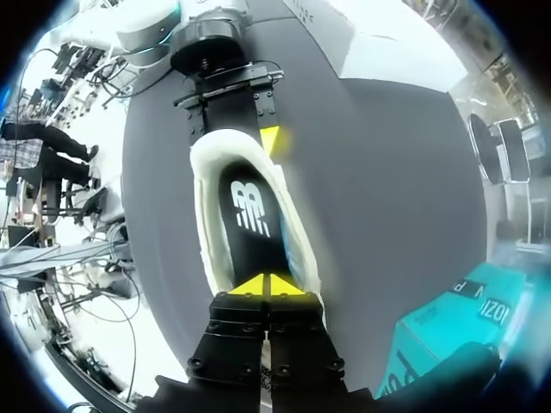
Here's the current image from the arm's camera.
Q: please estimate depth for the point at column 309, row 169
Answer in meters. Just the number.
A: 0.21
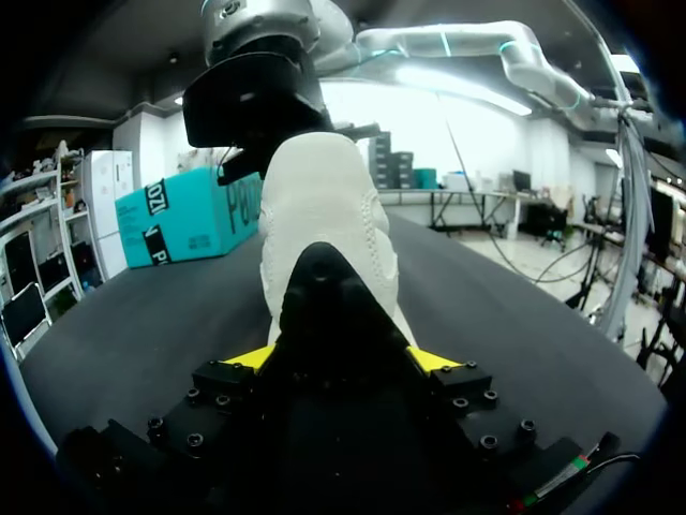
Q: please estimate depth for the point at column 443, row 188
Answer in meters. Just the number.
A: 2.85
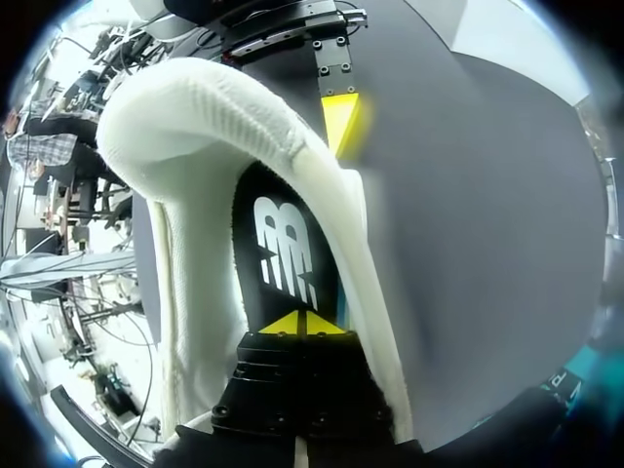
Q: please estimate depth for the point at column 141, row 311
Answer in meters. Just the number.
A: 0.71
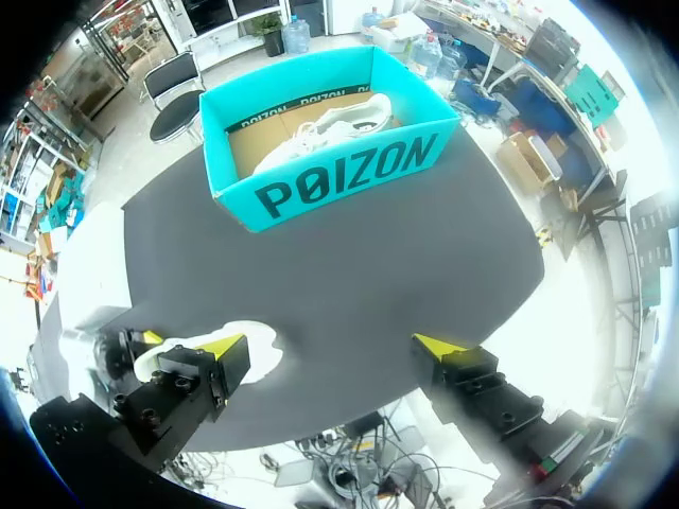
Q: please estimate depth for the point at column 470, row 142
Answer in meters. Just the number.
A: 0.45
